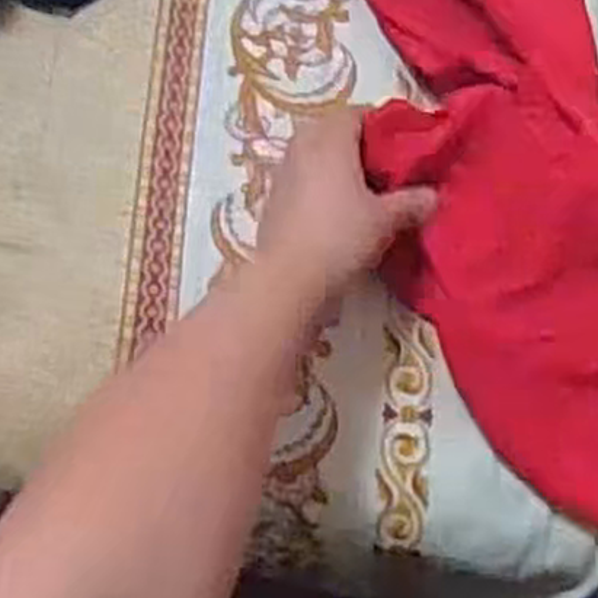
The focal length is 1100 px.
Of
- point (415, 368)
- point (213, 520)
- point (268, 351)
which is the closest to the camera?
point (213, 520)

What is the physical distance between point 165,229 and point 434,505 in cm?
20.3

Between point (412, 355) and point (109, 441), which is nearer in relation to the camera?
point (109, 441)

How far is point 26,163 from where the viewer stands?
62.1 centimetres

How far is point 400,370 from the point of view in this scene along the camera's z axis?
22.78 inches

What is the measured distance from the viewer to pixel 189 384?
38.1cm

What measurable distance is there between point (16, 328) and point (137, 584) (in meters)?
0.288

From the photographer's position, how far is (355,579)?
0.575 metres

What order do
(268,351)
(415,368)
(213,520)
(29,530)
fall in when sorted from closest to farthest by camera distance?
(29,530) < (213,520) < (268,351) < (415,368)

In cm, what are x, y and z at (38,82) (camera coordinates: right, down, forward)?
(-15.1, -12.6, 63.6)

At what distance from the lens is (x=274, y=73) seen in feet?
2.041

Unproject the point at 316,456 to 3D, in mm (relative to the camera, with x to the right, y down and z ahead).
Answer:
(10, 79, 575)

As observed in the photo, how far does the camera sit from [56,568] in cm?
32.4

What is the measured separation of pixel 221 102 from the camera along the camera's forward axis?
620mm

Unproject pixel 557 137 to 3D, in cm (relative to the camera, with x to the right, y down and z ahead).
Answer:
(13.6, -8.4, 56.4)

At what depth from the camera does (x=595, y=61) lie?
0.625m

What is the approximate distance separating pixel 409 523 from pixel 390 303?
0.110 meters

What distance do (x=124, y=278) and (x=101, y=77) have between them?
12.4 cm

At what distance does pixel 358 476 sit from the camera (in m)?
0.575

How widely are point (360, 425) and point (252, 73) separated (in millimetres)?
208

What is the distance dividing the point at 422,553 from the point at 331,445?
0.232 feet

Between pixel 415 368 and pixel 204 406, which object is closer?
pixel 204 406
